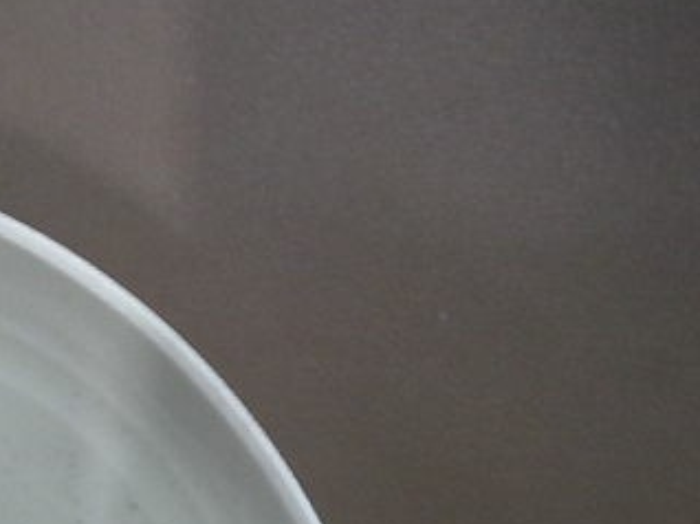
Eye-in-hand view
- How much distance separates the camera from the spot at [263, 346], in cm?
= 16.9
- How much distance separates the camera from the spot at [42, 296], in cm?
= 15.1
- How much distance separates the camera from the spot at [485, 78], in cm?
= 16.8
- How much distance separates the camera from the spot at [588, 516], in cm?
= 16.7
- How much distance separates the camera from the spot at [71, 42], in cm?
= 17.0
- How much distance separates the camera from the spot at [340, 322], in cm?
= 16.9
